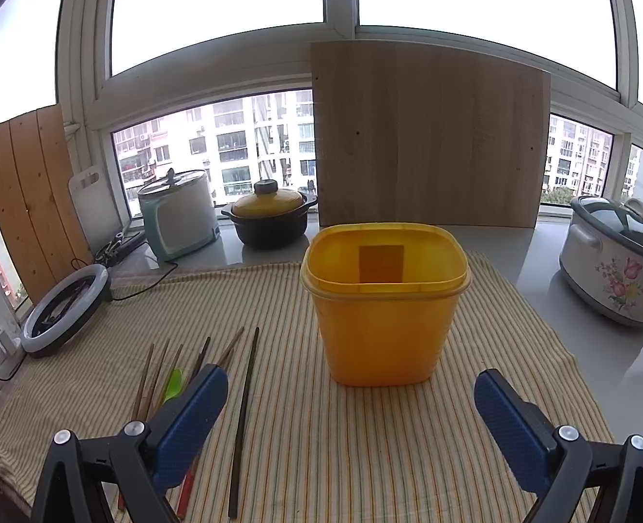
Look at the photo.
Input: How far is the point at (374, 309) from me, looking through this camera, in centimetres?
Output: 22.1 centimetres, roughly.
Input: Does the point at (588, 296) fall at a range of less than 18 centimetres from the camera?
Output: Nope
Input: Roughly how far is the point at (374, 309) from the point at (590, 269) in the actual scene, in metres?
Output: roughly 0.380 metres
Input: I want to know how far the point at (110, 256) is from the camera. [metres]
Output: Its depth is about 0.555 metres.
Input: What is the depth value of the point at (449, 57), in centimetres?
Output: It's 46.9 centimetres away.
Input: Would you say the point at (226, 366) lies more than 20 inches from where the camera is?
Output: Nope
